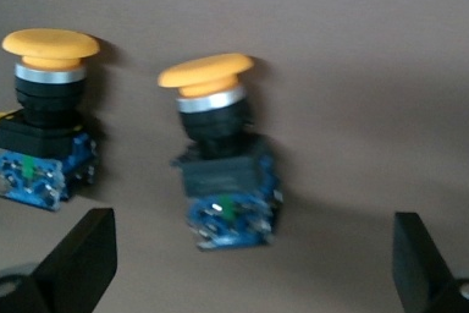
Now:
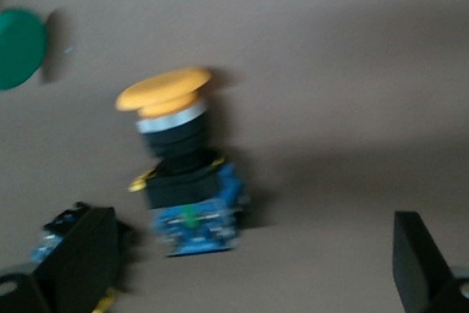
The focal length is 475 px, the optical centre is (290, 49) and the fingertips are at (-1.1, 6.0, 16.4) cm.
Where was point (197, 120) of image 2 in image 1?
[71, 85]
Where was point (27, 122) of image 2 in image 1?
out of view
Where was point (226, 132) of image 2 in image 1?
[96, 104]
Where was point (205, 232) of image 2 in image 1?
[37, 187]
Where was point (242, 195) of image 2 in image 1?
[88, 166]
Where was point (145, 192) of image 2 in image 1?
out of view
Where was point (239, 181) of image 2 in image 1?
[89, 153]
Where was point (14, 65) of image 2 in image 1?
out of view
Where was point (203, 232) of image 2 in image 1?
[35, 186]
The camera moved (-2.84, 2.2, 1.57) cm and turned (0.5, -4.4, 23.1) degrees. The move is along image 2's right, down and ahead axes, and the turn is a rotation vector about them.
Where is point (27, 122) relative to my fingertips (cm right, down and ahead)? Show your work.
Same point in image 1: out of view, so can't triangulate
Estimated depth ≈ 24.2 cm
Right of the camera = (x − centre x) × depth ÷ focal length = (27 − 290) × 24.2 ÷ 475 = -13.4 cm
Down from the camera = (y − centre y) × depth ÷ focal length = (122 − 49) × 24.2 ÷ 475 = 3.7 cm
From the fingertips = (right, down, depth) − fingertips = (-13.4, 3.7, 24.2) − (-1.1, 6.0, 16.4) = (-12.3, -2.3, 7.8) cm
Would the fingertips close on that exact spot? no
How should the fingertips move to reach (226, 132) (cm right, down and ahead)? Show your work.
Same point in image 1: (96, 104)
Lens distortion: small
With the camera's turn undone = (96, 104) rotated by (-0.5, 4.4, -23.1) degrees = (173, 170)
Disparity in x = 173 − 226 = -53 px
Pixels from centre = 173 − 290 = -117 px
Depth = (focal length × move right − pixels from centre × move ahead) ÷ disparity = (475 × (-2.84) − (-117) × 1.57) ÷ (-53) = (-1349 − (-183.69)) ÷ (-53) = -1165.31 ÷ (-53) = 22.0 cm
Right of the camera = (x − centre x) × depth ÷ focal length = (226 − 290) × 22.0 ÷ 475 = -3.0 cm
Down from the camera = (y − centre y) × depth ÷ focal length = (132 − 49) × 22.0 ÷ 475 = 3.8 cm
From the fingertips = (right, down, depth) − fingertips = (-3.0, 3.8, 22.0) − (-1.1, 6.0, 16.4) = (-1.9, -2.2, 5.6) cm
Would the fingertips close on that exact spot? no
